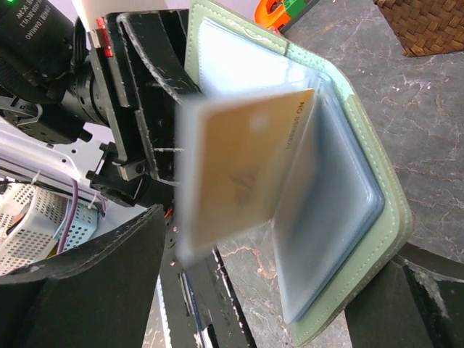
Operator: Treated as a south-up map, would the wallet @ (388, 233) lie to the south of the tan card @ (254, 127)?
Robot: no
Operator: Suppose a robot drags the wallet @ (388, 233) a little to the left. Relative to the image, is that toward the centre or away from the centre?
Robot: toward the centre
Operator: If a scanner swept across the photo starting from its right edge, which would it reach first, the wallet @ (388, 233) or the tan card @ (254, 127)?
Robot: the wallet
